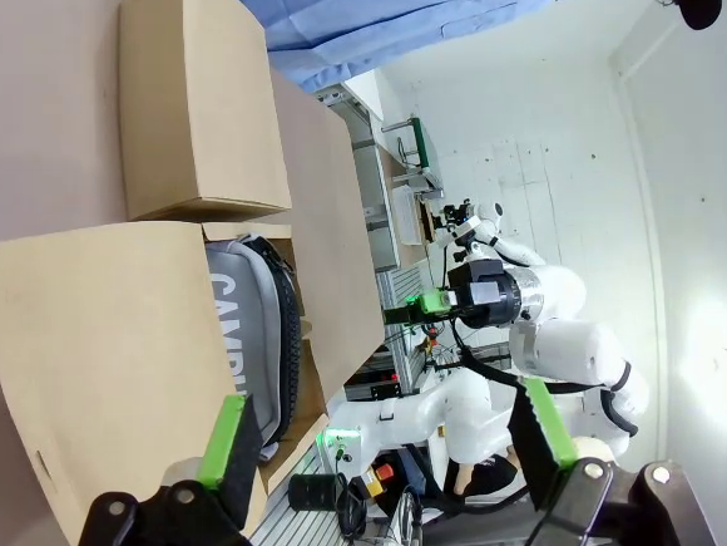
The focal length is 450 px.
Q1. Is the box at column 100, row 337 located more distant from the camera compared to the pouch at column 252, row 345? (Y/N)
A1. N.

